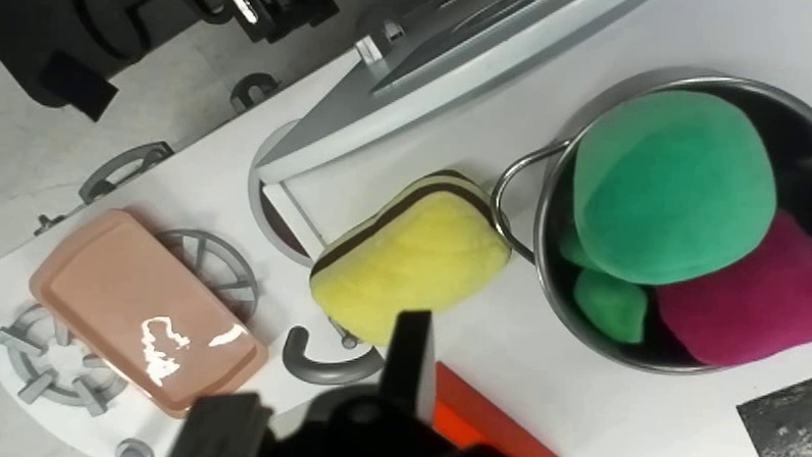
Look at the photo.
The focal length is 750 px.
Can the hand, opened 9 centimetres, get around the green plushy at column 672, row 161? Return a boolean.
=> true
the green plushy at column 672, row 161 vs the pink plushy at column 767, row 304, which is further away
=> the pink plushy
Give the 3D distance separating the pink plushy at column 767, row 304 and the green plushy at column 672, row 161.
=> 7.5 centimetres
